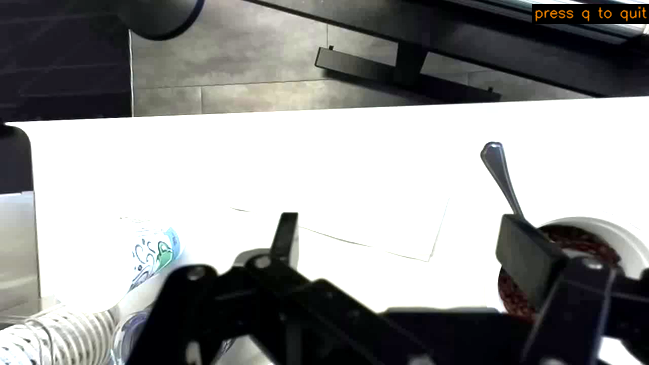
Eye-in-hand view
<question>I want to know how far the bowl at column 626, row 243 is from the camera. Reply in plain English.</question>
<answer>That's 12.8 inches.</answer>
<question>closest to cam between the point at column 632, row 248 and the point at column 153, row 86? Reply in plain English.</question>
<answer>The point at column 632, row 248 is nearer the lens.</answer>
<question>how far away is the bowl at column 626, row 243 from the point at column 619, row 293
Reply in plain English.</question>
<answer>Straight line: 10.9 inches.</answer>
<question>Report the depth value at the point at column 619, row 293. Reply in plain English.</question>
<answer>It's roughly 4.3 inches from the lens.</answer>
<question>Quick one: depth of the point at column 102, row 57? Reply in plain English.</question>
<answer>53.3 inches, roughly.</answer>
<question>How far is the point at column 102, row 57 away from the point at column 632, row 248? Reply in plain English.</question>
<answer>About 62.2 inches.</answer>
